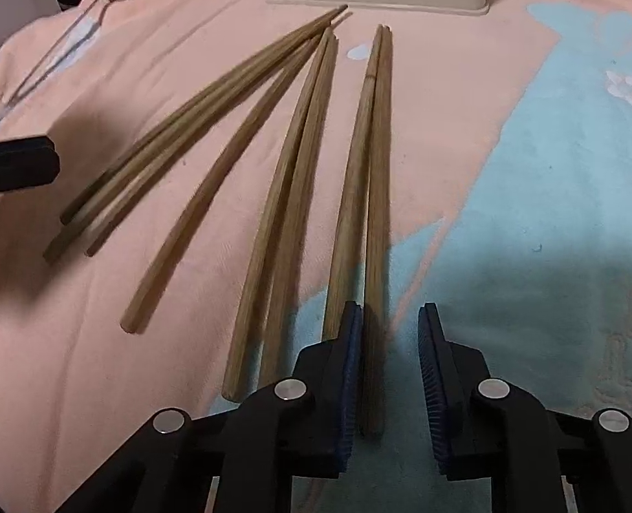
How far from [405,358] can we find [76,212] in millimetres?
181

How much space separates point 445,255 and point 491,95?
10.6 cm

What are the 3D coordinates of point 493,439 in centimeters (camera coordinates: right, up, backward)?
(3.1, -3.5, -6.3)

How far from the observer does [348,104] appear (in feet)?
0.65

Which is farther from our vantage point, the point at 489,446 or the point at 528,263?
the point at 528,263

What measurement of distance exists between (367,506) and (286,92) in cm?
20.3

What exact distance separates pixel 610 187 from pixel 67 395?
0.25 metres

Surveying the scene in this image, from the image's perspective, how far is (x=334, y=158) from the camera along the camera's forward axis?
17.6 centimetres

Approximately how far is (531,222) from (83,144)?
0.861 ft

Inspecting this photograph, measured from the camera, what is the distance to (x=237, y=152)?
18.9cm

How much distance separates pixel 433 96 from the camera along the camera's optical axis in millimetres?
191

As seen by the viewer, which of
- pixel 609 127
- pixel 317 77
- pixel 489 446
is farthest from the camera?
pixel 317 77

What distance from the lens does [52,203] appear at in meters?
0.20

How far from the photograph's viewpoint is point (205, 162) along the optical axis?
190mm

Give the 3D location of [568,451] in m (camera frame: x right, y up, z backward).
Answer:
(0.044, -0.038, -0.056)

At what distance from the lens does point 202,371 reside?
133 mm

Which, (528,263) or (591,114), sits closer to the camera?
(528,263)

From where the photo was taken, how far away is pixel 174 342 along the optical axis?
14.0 cm

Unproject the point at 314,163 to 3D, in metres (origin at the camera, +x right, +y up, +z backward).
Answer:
(-0.001, 0.042, -0.177)

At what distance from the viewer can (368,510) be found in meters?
0.10

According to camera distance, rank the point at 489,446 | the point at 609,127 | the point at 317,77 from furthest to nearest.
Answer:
the point at 317,77 → the point at 609,127 → the point at 489,446

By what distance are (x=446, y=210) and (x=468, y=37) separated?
0.503 feet

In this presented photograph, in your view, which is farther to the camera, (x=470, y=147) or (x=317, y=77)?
(x=317, y=77)
